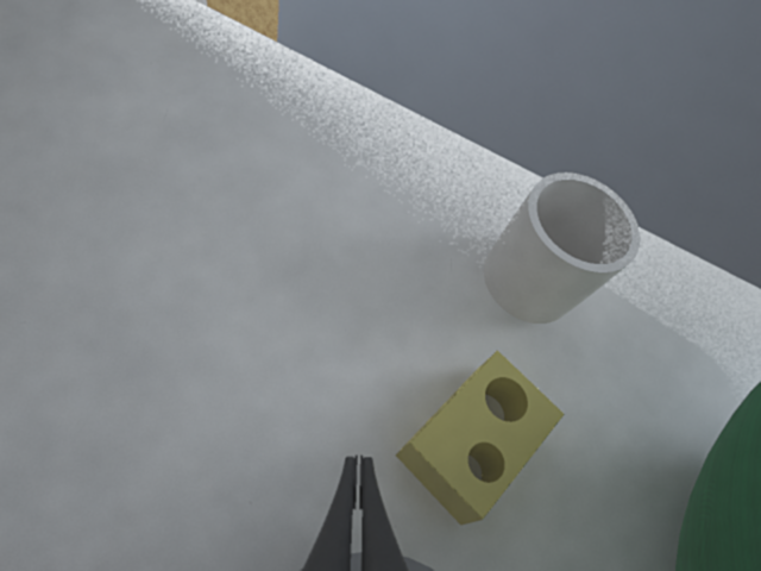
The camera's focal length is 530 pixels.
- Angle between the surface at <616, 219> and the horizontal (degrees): 90
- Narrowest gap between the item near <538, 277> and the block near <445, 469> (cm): 4
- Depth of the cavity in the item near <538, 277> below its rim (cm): 6
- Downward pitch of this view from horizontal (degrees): 59
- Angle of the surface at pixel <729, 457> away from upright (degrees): 17
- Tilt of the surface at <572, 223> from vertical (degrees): 1
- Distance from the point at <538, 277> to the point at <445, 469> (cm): 11
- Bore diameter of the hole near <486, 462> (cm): 2
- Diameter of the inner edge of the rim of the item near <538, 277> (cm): 5
